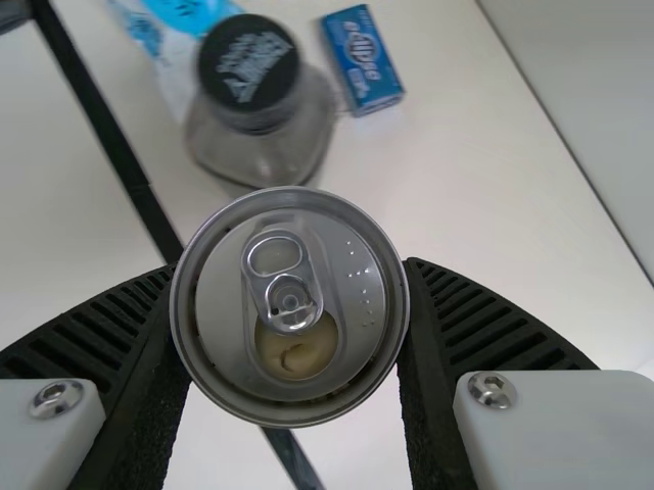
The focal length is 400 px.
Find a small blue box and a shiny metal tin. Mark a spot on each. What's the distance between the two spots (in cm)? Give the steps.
Small blue box: at (373, 86), depth: about 29.9 cm
Shiny metal tin: at (339, 270), depth: about 9.4 cm
Difference across the image: about 12.8 cm
Depth difference = 29.9 - 9.4 = 20.5 cm
Distance = sqrt(difference across the image^2 + depth difference^2) = sqrt(12.8^2 + 20.5^2) = 24.2 cm
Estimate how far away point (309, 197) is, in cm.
9.7
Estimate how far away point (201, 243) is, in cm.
9.5
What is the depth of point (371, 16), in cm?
30.4
